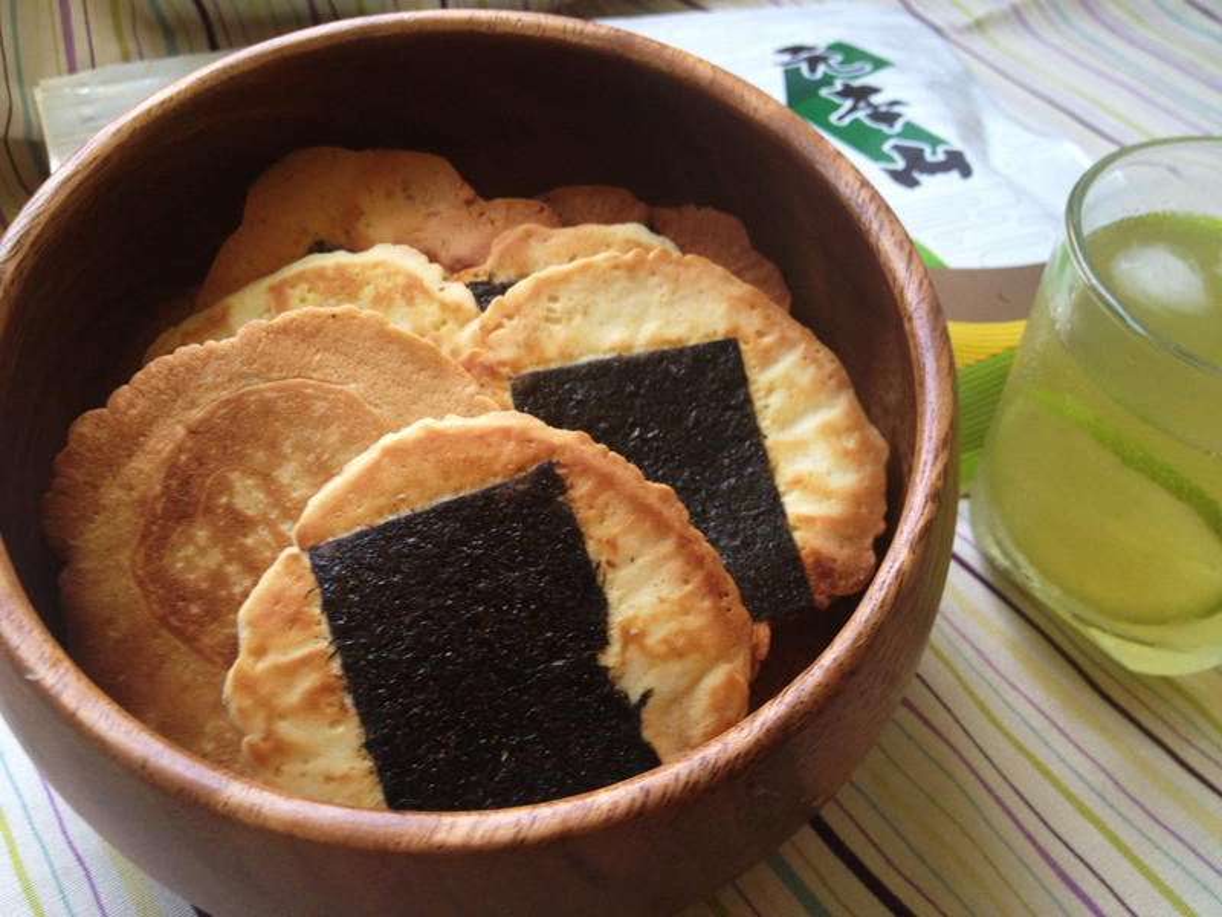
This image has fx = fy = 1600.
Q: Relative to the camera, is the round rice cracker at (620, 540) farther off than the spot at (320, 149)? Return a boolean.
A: false
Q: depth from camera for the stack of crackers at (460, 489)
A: 26 cm
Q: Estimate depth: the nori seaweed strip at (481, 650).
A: 25 cm
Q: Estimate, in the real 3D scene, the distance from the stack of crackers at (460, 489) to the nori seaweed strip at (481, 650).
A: 3 cm
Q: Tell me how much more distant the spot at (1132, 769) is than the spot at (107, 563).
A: 4 cm
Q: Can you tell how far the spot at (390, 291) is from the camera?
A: 30 cm
